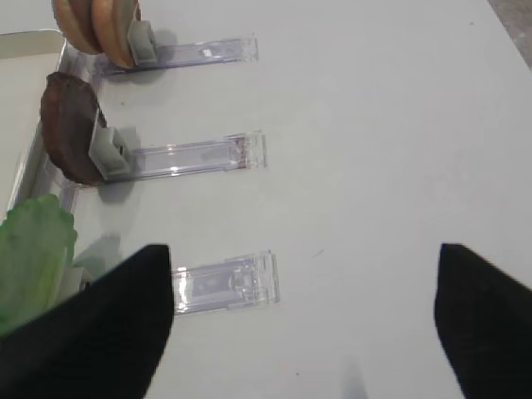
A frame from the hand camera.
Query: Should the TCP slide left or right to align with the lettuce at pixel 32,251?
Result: Left
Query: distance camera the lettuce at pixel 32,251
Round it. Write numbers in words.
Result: Twenty-five centimetres
